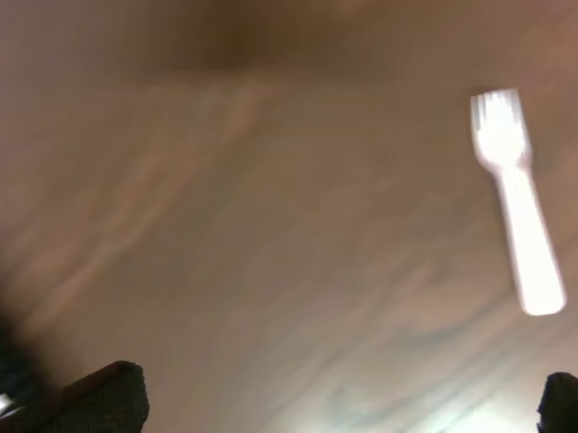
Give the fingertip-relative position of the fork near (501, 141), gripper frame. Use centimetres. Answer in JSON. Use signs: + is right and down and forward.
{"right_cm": 11.2, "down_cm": -0.7, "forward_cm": 23.9}
